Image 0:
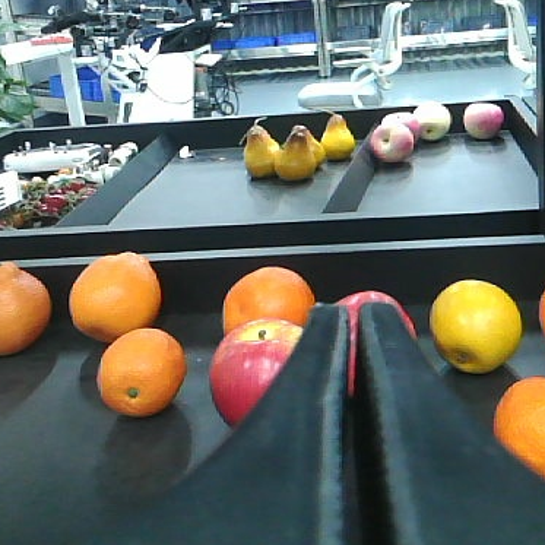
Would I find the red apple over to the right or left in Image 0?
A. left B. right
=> B. right
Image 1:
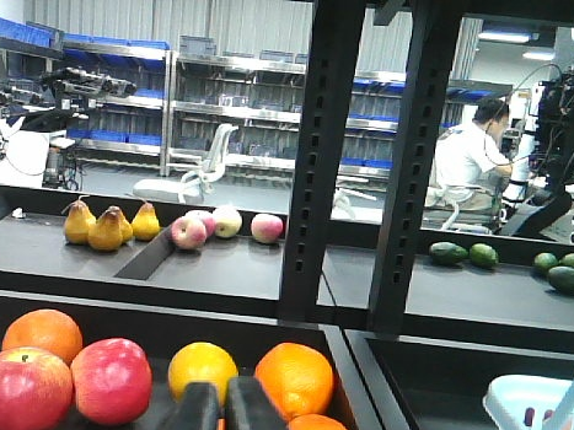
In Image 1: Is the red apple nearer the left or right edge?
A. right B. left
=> B. left
